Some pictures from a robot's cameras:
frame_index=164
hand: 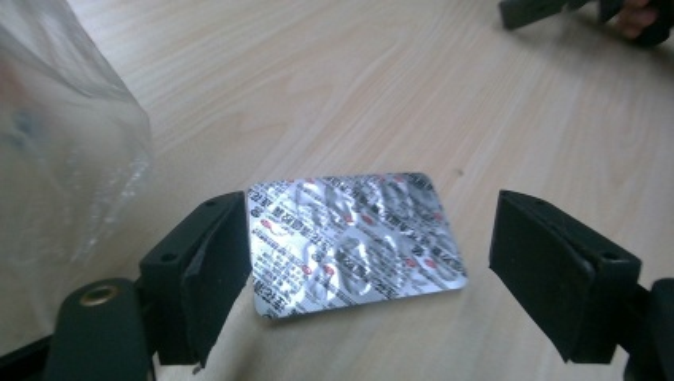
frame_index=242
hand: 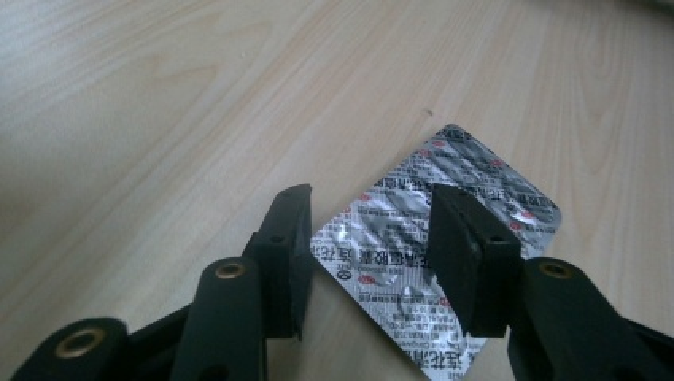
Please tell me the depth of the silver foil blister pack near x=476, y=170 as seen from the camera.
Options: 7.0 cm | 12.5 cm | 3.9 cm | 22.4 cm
12.5 cm
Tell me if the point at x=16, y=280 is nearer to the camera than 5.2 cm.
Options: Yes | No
No
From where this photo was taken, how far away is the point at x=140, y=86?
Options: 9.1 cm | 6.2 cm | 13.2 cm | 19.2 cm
13.2 cm
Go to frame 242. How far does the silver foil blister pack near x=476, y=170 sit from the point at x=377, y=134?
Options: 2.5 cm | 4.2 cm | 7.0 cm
4.2 cm
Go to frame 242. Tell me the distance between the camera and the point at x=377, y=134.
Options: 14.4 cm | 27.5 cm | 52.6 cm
14.4 cm
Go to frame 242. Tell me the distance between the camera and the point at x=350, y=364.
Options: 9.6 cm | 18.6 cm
9.6 cm
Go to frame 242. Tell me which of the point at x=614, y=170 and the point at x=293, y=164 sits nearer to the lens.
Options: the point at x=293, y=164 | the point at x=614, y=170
the point at x=293, y=164
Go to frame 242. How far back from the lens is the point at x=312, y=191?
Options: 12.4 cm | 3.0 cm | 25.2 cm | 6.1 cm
12.4 cm
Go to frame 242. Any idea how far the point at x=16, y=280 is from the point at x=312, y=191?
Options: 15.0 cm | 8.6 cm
8.6 cm
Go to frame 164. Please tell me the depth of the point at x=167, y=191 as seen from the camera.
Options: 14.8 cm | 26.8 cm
14.8 cm
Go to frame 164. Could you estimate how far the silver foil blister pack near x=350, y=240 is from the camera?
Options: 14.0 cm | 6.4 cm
14.0 cm
